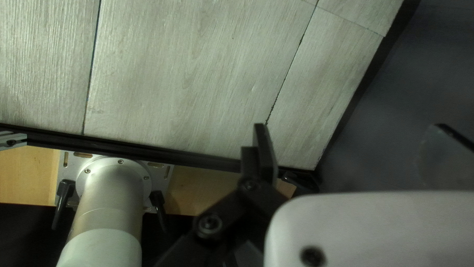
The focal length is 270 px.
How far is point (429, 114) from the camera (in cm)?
43.8
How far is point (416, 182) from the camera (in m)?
0.435
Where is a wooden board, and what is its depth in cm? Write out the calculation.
Location: (339, 44)
Edges: (285, 165), (349, 21)
Apparent size = √((349 − 285)² + (165 − 21)²) = 158 px
True size ≈ 29.4 cm
Depth = focal length × true size / apparent size = 270 × 29.4 / 158 = 50.2 cm
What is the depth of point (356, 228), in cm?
7.3
